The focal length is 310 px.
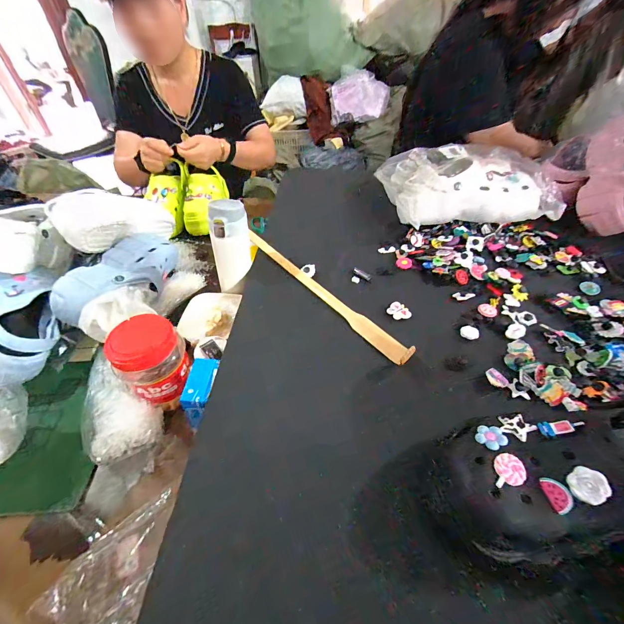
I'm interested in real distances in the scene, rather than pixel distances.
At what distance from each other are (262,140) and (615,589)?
1.13 m

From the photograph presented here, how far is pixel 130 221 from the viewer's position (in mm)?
605

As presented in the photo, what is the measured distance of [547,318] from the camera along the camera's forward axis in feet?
1.47

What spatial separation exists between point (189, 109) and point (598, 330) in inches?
44.37

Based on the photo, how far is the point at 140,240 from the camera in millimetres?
618

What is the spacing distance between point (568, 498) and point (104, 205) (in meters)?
0.75

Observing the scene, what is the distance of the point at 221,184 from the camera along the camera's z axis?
86.9 centimetres

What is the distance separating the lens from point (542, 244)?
565 millimetres

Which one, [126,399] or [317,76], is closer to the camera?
[126,399]

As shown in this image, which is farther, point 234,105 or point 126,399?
point 234,105

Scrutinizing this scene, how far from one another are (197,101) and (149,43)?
0.550 ft

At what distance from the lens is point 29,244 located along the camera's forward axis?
545 millimetres

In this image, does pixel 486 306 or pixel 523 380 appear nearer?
pixel 523 380

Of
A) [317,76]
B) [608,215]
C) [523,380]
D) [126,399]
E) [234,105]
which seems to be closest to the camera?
[523,380]

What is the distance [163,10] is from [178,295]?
2.348 feet

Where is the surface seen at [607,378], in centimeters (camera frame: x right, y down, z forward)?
(36.3, 8.1, 37.6)

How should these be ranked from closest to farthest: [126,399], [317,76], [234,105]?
[126,399] < [234,105] < [317,76]

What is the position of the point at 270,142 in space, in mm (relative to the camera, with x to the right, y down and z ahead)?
(-133, -548, 990)

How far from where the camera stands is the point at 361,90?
194.5 centimetres

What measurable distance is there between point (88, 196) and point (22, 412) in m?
0.37

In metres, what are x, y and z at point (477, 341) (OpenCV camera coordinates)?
(0.230, 0.041, 0.424)

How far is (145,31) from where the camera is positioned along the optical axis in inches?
29.89

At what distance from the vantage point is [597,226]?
0.57 m
